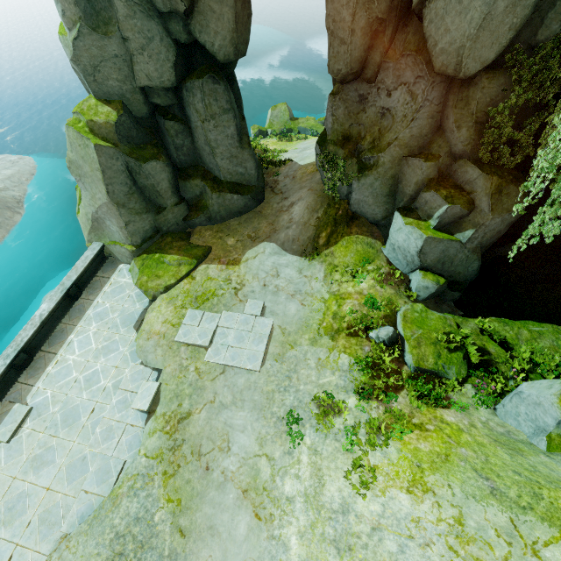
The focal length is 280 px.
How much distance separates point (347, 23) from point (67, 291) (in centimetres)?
1662

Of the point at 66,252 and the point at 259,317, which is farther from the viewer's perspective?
the point at 66,252

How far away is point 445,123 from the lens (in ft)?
32.7

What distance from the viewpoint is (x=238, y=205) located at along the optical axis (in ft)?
54.0

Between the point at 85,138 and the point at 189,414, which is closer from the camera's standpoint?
the point at 189,414

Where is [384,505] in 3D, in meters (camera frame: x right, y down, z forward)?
(2.57, 5.57, 6.95)

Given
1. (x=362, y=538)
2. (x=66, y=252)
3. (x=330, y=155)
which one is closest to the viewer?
(x=362, y=538)

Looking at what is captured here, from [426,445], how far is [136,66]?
57.6 ft

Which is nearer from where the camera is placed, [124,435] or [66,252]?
[124,435]

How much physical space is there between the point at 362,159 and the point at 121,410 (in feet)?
47.2

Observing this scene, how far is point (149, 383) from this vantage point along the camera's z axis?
1155cm

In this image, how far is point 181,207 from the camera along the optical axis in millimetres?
16219

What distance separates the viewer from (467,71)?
8.62m

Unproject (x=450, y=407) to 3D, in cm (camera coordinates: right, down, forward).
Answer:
(551, 409, 906)

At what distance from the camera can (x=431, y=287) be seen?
11188mm

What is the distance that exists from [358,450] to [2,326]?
4020cm

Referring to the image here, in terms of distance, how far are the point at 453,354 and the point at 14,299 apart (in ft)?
142

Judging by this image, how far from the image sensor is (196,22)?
36.4 ft

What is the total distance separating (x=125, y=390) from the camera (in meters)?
11.7

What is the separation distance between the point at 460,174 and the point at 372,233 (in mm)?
3930

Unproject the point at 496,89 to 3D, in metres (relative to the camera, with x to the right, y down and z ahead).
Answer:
(6.79, -6.00, 8.82)

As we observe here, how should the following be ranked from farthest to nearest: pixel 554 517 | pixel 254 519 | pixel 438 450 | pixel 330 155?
1. pixel 330 155
2. pixel 254 519
3. pixel 438 450
4. pixel 554 517

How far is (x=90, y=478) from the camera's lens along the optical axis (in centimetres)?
993
